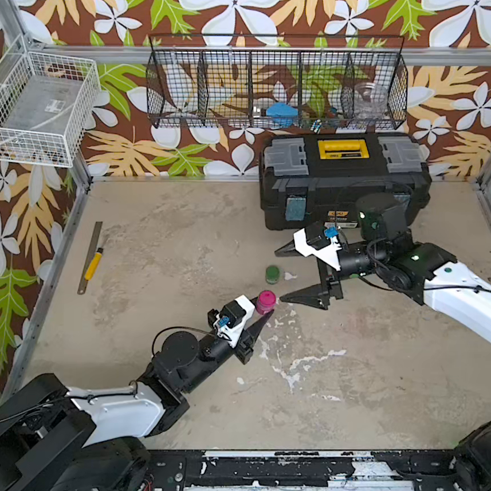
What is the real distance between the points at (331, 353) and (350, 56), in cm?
65.2
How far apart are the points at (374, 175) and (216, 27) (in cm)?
49.1
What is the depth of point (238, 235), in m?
1.111
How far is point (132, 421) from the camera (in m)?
0.574
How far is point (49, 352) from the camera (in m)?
0.915
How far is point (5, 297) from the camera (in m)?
0.897
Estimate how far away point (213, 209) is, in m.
1.171
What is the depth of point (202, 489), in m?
0.752
